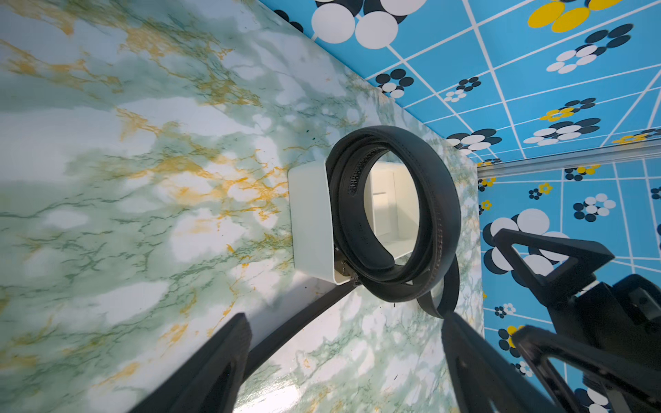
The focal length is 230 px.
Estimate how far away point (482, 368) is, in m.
0.069
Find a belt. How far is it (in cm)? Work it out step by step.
Position in the image: (398, 283)
Opposite edges: (387, 126), (403, 301)
Size in the image = √((403 − 387)² + (301 − 126)²) = 176 px
True size ≈ 14.0 cm
Distance = focal length × true size ÷ size in the image = 230 × 14.0 ÷ 176 = 18.3 cm
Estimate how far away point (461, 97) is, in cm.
45.6
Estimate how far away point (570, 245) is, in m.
0.195
